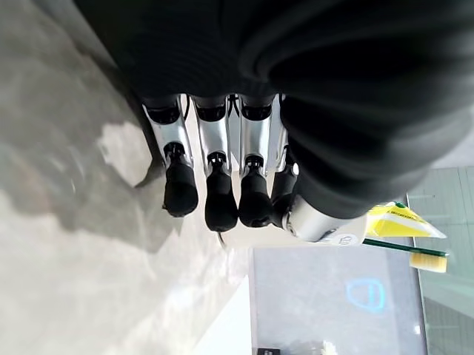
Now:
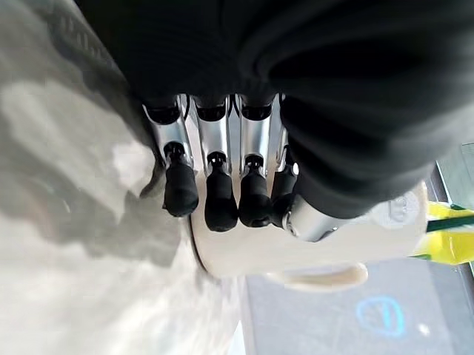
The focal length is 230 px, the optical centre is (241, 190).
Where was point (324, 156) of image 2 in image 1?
on the gripper
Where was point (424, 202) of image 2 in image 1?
hidden
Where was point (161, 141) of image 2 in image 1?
on the gripper
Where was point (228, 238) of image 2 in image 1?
hidden
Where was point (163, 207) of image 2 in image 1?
on the gripper
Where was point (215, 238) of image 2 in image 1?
hidden
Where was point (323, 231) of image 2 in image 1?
on the gripper
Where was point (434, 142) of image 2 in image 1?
on the gripper
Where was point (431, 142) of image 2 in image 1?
on the gripper
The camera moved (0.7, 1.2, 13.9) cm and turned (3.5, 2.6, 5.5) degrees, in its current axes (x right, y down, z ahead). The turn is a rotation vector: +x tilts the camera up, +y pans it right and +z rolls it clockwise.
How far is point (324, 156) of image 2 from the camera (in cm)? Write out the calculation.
Same point in image 1: it moves with the camera, so can't triangulate
Estimated depth ≈ 6.5 cm
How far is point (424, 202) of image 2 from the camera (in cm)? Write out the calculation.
Same point in image 1: hidden, so can't triangulate
Estimated depth ≈ 14.6 cm
